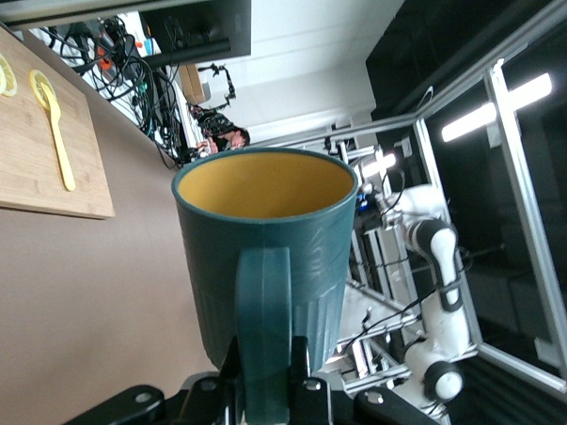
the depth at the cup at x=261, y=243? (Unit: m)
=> Looks like 0.118 m.
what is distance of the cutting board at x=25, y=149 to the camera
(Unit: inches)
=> 17.8 in or so.
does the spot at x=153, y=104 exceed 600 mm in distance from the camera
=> Yes
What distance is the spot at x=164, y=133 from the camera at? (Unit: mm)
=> Somewhere near 1450 mm.
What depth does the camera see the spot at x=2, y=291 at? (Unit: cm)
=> Around 37.8 cm.
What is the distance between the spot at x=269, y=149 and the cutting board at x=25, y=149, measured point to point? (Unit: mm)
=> My estimate is 420 mm.
